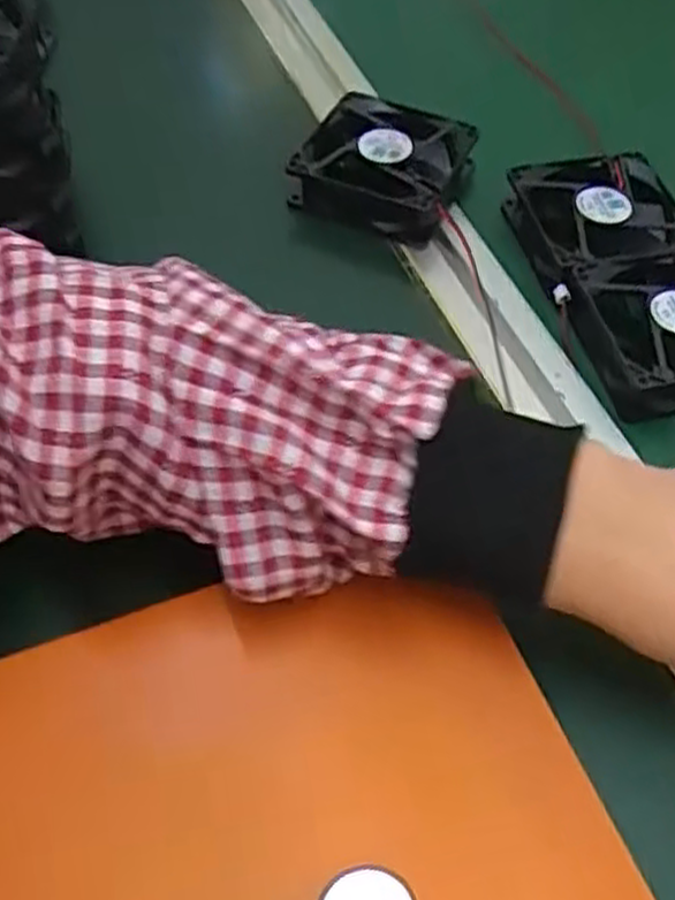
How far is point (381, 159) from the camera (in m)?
0.460
